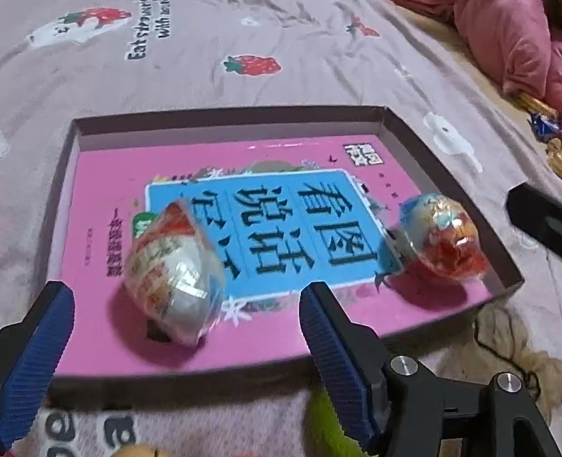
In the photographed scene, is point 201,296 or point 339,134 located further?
point 339,134

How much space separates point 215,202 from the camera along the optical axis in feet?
0.93

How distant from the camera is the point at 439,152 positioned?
391mm

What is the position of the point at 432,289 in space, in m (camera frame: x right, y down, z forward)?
(0.108, 0.044, 0.256)

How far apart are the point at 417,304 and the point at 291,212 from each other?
11.4 centimetres

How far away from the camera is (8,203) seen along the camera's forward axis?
23.8 cm

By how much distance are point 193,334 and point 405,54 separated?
569 millimetres

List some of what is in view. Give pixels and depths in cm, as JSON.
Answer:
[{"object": "lilac strawberry-print blanket", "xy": [133, 56], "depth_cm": 41.8}]

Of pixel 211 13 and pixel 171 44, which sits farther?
pixel 211 13

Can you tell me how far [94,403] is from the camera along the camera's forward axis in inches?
6.60

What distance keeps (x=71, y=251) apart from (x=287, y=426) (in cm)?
17.3

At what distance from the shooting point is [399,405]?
75 millimetres

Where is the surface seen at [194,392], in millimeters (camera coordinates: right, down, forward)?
(-40, 85, 183)

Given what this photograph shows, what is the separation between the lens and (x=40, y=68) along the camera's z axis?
1.184ft

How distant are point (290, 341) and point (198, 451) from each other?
0.08 meters

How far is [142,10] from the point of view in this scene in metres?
0.52

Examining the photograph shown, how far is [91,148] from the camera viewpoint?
0.30 metres

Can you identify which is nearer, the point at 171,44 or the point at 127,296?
the point at 127,296
